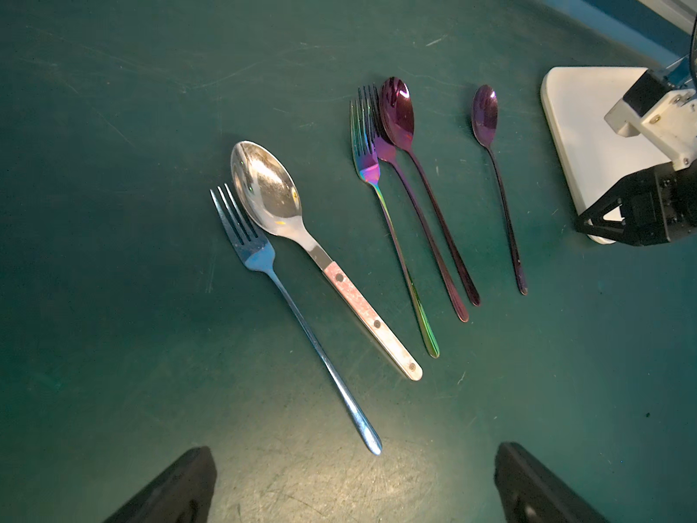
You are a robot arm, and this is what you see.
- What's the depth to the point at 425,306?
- 0.262 meters
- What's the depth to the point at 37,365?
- 0.163 meters
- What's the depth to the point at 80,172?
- 0.189 meters
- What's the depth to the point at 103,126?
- 0.199 meters
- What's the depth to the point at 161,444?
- 0.175 meters
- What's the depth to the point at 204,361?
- 0.192 meters
